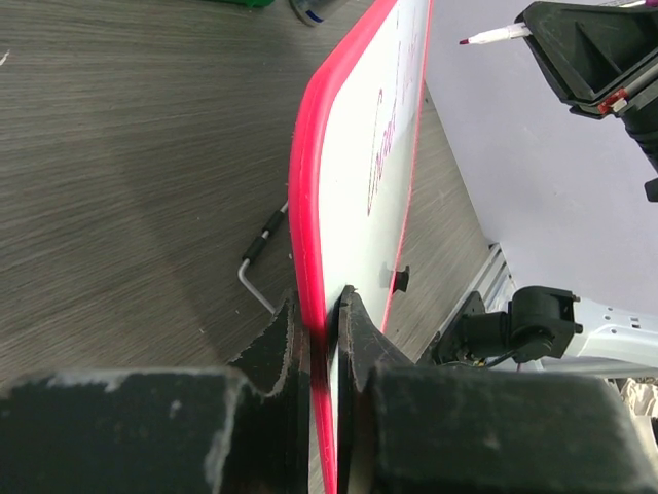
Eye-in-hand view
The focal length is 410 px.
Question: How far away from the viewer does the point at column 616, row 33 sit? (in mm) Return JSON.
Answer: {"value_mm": 283}

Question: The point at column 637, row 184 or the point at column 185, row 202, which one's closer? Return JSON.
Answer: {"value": "point at column 185, row 202"}

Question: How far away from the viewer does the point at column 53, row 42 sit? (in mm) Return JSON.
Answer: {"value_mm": 258}

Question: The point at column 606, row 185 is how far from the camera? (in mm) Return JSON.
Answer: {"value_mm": 685}

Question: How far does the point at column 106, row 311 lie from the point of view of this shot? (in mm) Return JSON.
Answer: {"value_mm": 244}

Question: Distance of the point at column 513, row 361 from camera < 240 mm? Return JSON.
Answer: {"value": false}

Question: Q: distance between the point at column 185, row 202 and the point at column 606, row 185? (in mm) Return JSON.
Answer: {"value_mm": 699}

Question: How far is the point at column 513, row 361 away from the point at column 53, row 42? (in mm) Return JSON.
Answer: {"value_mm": 583}

